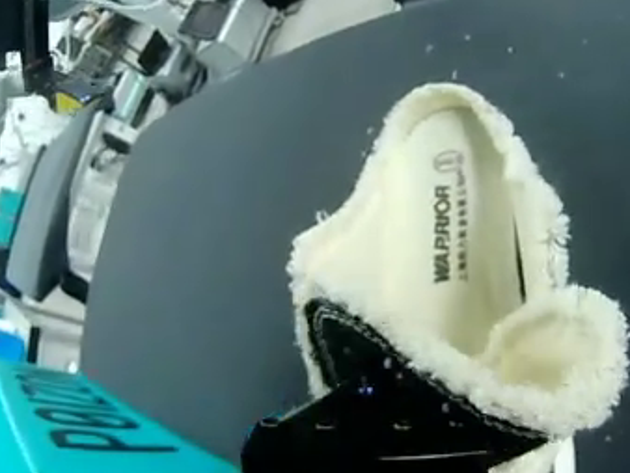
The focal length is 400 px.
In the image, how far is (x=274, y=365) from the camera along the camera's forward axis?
0.264 meters

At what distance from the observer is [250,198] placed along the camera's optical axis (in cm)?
34.1

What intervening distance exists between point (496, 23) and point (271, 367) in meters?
0.299

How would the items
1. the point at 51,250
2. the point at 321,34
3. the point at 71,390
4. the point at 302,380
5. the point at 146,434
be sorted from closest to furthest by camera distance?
the point at 302,380, the point at 146,434, the point at 71,390, the point at 51,250, the point at 321,34

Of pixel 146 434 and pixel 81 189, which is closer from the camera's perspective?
pixel 146 434

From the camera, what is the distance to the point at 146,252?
444mm

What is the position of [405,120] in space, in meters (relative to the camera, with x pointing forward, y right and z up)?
(0.203, 0.048, 0.063)

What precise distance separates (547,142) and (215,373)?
0.291 m

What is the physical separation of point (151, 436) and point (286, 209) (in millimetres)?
225

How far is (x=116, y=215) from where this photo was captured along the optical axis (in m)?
0.557

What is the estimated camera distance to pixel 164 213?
44.2 cm

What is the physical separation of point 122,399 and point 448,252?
0.403 meters

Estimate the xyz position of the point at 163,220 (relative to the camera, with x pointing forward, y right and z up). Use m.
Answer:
(0.439, -0.178, 0.019)

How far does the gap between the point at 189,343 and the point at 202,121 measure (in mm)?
269

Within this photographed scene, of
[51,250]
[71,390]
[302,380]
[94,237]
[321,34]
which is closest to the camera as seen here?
[302,380]

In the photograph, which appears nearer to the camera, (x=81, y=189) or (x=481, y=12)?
(x=481, y=12)

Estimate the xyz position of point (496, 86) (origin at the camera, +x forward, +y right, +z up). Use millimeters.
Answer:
(223, 115, 99)

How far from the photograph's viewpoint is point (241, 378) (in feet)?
0.922

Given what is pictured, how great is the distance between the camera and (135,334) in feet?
1.331

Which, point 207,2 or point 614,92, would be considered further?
point 207,2

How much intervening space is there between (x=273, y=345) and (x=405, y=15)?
0.290m

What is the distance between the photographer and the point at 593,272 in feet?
0.514

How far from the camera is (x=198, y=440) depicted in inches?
11.49
